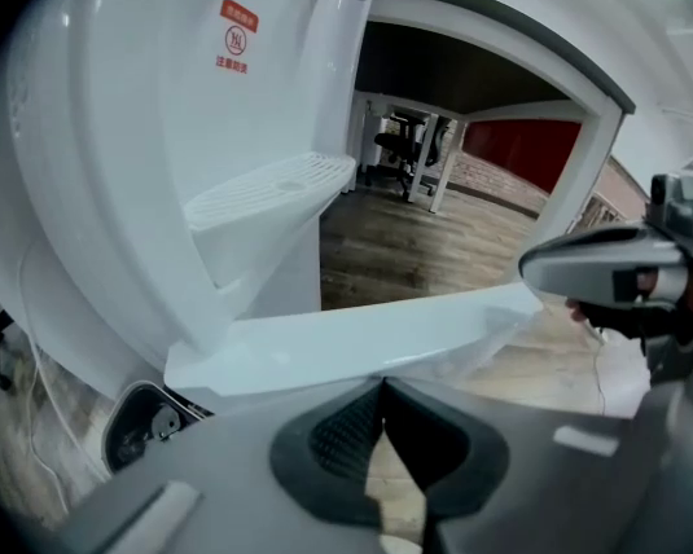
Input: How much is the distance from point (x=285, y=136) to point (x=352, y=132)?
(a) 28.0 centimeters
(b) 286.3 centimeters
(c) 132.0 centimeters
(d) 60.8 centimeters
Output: c
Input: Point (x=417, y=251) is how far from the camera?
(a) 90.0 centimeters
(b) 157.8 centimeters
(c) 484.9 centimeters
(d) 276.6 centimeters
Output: a
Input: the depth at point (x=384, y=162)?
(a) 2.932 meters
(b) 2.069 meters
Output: b
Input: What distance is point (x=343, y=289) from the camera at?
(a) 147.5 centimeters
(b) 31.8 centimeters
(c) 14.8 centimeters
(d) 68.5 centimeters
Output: d
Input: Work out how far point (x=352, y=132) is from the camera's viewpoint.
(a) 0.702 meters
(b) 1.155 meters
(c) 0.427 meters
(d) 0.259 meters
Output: b
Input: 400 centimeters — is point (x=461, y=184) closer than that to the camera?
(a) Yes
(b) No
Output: a
